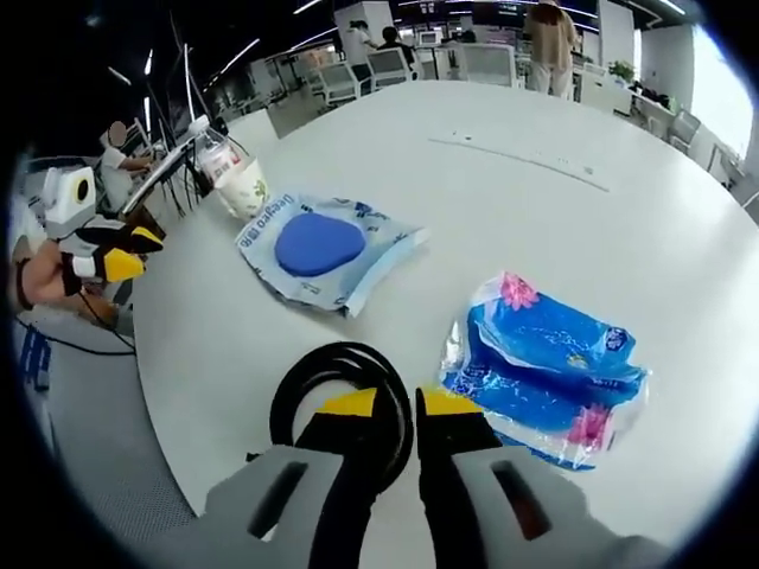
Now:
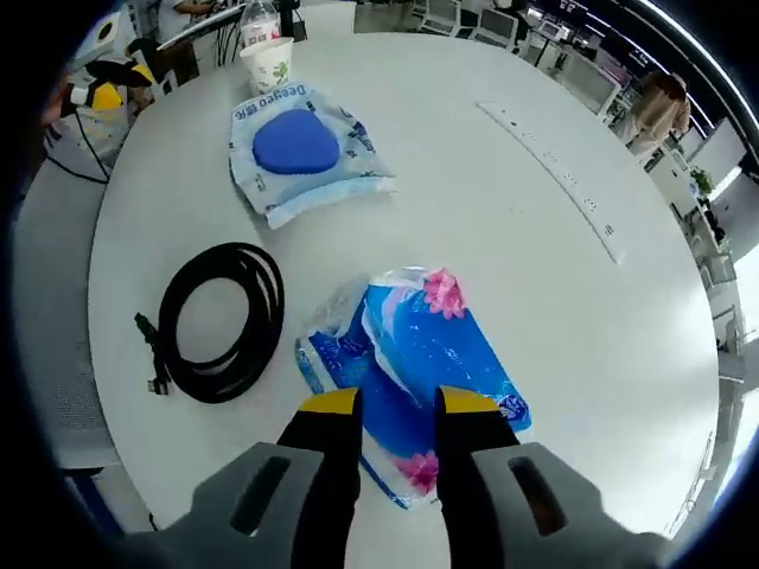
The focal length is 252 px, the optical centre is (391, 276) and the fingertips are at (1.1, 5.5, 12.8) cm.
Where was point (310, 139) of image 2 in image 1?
[328, 233]
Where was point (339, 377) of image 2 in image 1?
[481, 398]
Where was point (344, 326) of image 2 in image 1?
[467, 355]
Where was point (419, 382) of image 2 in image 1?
[546, 359]
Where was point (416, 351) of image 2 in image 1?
[525, 343]
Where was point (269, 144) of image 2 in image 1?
[294, 254]
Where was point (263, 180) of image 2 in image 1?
[312, 285]
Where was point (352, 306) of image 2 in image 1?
[463, 336]
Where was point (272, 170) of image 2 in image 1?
[312, 274]
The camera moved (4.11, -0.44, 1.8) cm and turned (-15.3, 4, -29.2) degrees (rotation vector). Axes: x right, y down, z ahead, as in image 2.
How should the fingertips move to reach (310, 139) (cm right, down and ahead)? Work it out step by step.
In image 1: (328, 233)
Lens distortion: too large to triangulate
Depth by eye: about 19.8 cm
Right of the camera: about -7.5 cm
Down from the camera: about -12.7 cm
From the fingertips = (right, down, depth) - fingertips = (-7.5, -12.7, 19.8) - (1.1, 5.5, 12.8) = (-8.6, -18.2, 7.0) cm
Would the fingertips close on that exact spot? no
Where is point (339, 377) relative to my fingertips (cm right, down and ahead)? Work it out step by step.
In image 1: (481, 398)
Lens distortion: too large to triangulate
Depth by eye: about 13.4 cm
Right of the camera: about -3.0 cm
Down from the camera: about 5.8 cm
From the fingertips = (right, down, depth) - fingertips = (-3.0, 5.8, 13.4) - (1.1, 5.5, 12.8) = (-4.1, 0.3, 0.6) cm
Would the fingertips close on that exact spot? maybe
